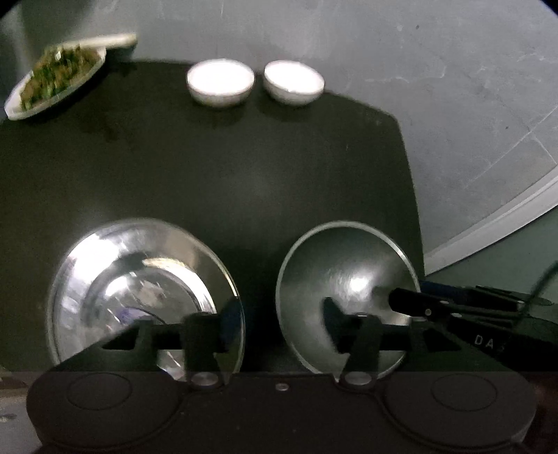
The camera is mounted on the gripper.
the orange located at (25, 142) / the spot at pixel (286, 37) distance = Not visible
grey floor pixel = (453, 87)
estimated depth of the spot at pixel (153, 159) = 24.1 cm
